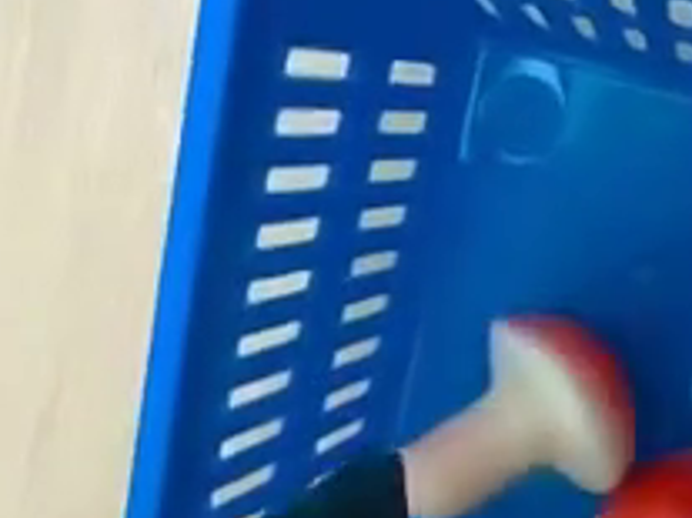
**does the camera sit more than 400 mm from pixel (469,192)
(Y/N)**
N

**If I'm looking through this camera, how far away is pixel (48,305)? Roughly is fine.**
198 mm

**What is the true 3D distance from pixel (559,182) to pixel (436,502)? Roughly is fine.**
52 mm

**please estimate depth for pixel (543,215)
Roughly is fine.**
165 mm

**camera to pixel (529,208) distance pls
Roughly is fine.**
165 mm

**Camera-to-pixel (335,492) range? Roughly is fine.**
92 mm

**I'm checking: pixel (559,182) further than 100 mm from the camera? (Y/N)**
Y

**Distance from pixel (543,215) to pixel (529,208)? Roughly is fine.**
2 mm

